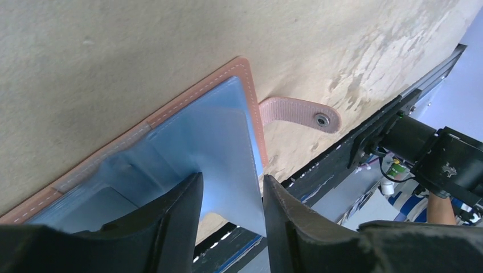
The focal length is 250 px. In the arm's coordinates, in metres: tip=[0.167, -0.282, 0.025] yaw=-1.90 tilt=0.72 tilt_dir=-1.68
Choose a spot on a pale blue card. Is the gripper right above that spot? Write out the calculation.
Pale blue card: pixel (231, 151)
Where the gripper would land: (232, 178)
Error right in the image ≈ -0.001 m
Error up in the image ≈ 0.026 m
Image right, in the arm's axes = (cos(yaw), sin(yaw)) = (cos(-1.90), sin(-1.90)) = (-0.323, -0.946)
Image up, in the arm's axes = (-sin(yaw), cos(yaw)) = (0.946, -0.323)
Move = error right * image right + error up * image up = -0.001 * (-0.323, -0.946) + 0.026 * (0.946, -0.323) = (0.025, -0.007) m
Target = tip + move = (0.167, -0.282) + (0.025, -0.007) = (0.192, -0.289) m
Distance to move = sqrt(0.025^2 + (-0.007)^2) = 0.026 m
Lined up (within 0.02 m)? 0.026 >= 0.02, so no
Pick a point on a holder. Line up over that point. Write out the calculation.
Holder: pixel (171, 136)
Where the gripper would land: (232, 178)
Error right in the image ≈ -0.026 m
Error up in the image ≈ 0.038 m
Image right, in the arm's axes = (cos(yaw), sin(yaw)) = (cos(-1.90), sin(-1.90)) = (-0.323, -0.946)
Image up, in the arm's axes = (-sin(yaw), cos(yaw)) = (0.946, -0.323)
Move = error right * image right + error up * image up = -0.026 * (-0.323, -0.946) + 0.038 * (0.946, -0.323) = (0.044, 0.012) m
Target = tip + move = (0.167, -0.282) + (0.044, 0.012) = (0.211, -0.270) m
Distance to move = sqrt(0.044^2 + 0.012^2) = 0.046 m
Lined up already (within 0.02 m)? 0.046 >= 0.02, so no
